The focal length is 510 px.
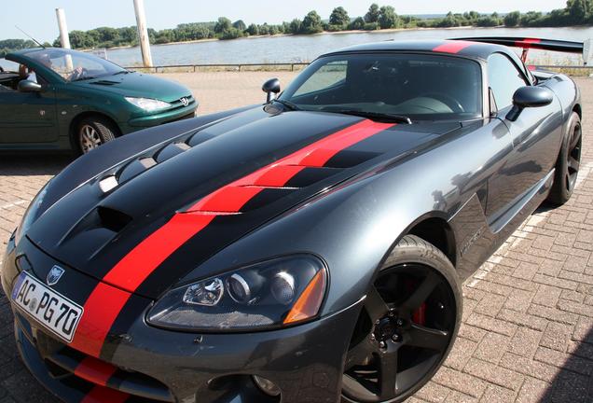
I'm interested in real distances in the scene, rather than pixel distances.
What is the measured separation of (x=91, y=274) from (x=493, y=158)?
1.92m

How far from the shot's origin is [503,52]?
11.3ft

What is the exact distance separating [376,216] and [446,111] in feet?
4.19

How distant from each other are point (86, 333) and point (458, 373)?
1532 mm

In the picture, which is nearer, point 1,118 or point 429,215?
point 429,215

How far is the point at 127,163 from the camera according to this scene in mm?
2752

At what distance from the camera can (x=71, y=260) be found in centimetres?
189

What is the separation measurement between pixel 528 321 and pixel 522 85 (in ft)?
5.60

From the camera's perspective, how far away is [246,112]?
135 inches

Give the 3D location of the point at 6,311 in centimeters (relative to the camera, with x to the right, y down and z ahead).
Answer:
(-159, 60, 281)

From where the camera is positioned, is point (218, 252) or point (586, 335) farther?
point (586, 335)

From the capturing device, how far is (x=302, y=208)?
186 centimetres

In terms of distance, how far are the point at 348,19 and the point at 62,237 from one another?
47.9 meters

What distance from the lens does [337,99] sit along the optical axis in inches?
125

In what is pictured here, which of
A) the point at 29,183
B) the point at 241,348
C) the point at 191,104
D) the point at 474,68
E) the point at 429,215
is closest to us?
the point at 241,348

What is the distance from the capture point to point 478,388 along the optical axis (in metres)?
2.12

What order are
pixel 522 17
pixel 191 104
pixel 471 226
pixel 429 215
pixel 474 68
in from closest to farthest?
pixel 429 215, pixel 471 226, pixel 474 68, pixel 191 104, pixel 522 17

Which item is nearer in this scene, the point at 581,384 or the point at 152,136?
the point at 581,384

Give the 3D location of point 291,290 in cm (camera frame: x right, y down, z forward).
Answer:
(-2, 28, 159)

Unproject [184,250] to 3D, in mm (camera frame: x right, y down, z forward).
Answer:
(-389, 169, 1771)

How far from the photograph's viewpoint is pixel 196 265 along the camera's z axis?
169 centimetres

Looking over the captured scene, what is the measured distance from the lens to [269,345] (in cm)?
153

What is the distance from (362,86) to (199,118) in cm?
115
